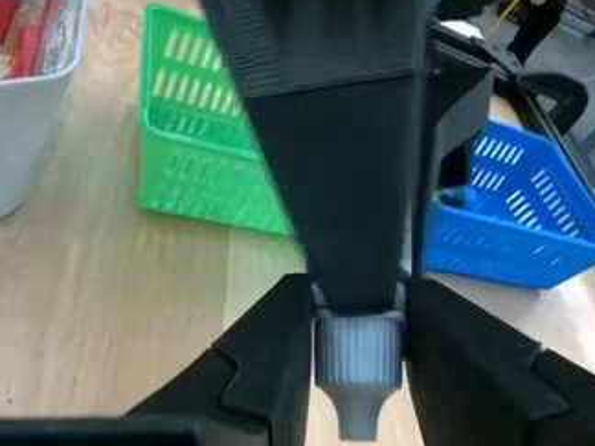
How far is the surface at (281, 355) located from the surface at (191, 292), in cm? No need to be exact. approx 20 cm
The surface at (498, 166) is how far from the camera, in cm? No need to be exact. 43 cm or so.
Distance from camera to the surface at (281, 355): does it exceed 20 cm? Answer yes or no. no
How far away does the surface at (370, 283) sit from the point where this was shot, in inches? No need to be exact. Close to 4 in.
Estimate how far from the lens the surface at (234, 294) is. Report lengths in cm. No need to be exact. The surface at (234, 294) sits about 28 cm away.
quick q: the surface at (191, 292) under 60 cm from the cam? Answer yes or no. yes
